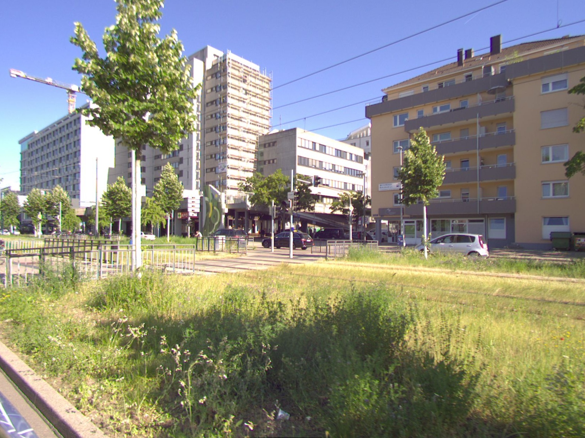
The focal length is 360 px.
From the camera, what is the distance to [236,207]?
5184 cm

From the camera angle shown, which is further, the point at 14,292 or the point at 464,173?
the point at 464,173

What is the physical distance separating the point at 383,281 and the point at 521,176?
26181 mm

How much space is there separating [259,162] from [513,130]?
175 ft

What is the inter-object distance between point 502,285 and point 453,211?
86.5 feet

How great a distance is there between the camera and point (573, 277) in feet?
35.6

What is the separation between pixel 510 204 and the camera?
3086cm

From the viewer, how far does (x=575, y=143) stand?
2834cm

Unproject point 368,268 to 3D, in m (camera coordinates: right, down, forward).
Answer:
(2.76, 1.77, 13.37)

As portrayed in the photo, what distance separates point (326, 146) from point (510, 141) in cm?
5015

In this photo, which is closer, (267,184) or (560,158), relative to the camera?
(560,158)

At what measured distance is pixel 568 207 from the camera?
28.5 meters

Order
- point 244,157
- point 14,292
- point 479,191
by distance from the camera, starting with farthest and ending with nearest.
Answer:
point 244,157 > point 479,191 > point 14,292

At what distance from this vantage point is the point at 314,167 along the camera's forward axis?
75817 millimetres

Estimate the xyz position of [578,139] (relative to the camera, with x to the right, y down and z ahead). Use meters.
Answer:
(21.75, -5.86, 28.19)

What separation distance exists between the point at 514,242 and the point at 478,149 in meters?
8.46

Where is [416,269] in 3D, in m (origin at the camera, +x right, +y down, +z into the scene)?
(4.44, 1.76, 13.17)

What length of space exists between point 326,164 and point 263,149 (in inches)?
545

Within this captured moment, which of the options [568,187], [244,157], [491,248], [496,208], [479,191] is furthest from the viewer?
[244,157]

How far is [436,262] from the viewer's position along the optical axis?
46.3ft

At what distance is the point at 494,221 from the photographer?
33851 mm

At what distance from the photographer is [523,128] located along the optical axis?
30505 mm

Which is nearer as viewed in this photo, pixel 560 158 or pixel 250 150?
pixel 560 158
